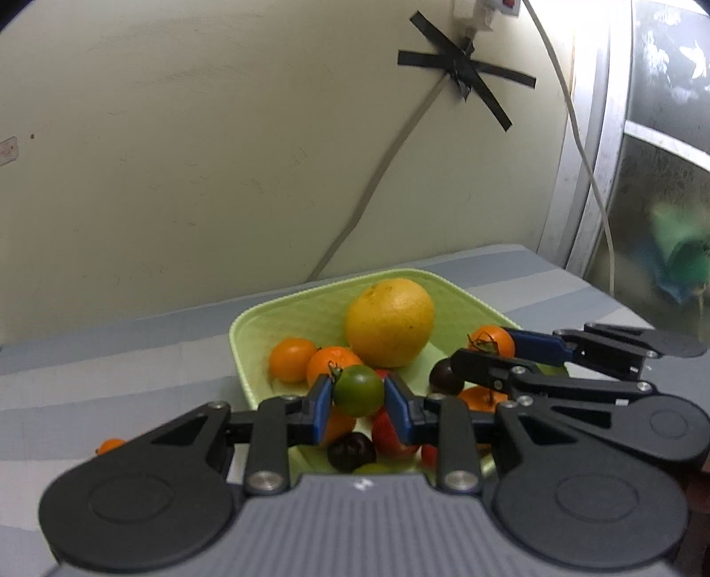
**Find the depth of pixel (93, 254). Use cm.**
Around 24.5 cm.

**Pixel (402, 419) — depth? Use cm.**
About 11.4 cm from the camera.

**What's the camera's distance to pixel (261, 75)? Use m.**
Pixel (261, 75) sits about 0.236 m away.

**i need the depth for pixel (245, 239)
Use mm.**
It's about 319 mm away.

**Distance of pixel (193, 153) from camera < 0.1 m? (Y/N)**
N

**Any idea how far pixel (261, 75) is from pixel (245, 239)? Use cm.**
Close to 16.5 cm.

